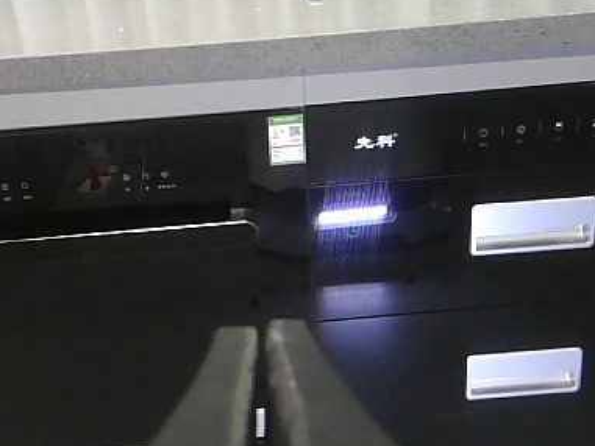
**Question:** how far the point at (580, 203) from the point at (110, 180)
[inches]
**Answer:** 23.9in.

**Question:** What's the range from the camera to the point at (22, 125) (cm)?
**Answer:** 92.0cm.

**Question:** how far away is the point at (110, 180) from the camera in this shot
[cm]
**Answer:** 96.3cm.

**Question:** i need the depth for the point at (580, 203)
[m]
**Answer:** 1.038m.

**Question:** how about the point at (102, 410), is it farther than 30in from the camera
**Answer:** Yes.

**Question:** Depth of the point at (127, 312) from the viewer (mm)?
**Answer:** 1040mm.

